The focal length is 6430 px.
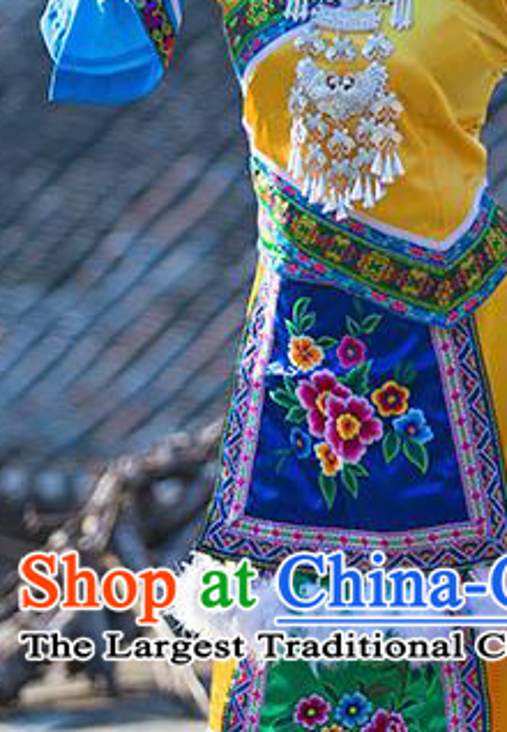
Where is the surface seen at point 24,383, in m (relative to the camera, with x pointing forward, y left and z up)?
(20.50, 0.73, -0.05)

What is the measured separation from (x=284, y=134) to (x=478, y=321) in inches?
13.1

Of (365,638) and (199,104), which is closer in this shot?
(365,638)

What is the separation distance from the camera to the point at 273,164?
7.91m

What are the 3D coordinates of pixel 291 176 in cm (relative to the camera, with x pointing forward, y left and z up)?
(785, -5, 23)

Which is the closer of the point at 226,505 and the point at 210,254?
the point at 226,505

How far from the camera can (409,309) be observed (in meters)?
7.76

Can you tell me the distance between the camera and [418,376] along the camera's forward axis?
775cm

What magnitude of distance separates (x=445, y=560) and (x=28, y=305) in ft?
45.1

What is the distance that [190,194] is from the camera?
21646 mm

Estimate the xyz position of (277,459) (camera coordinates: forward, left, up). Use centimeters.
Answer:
(778, -3, -11)

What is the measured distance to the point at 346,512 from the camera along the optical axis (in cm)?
773

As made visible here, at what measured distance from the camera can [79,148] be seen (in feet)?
75.2

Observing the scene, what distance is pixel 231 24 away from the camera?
8.01 metres

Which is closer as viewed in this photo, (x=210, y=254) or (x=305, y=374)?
(x=305, y=374)

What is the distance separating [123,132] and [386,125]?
49.5 ft

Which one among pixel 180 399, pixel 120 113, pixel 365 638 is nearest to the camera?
pixel 365 638

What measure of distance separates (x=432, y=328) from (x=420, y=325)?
0.01 meters

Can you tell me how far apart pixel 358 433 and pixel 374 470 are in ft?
0.18

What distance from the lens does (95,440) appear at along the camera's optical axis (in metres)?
19.3

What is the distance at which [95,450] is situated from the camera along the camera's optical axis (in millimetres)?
19250

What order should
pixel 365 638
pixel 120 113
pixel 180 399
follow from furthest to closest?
pixel 120 113
pixel 180 399
pixel 365 638

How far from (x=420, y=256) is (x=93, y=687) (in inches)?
299
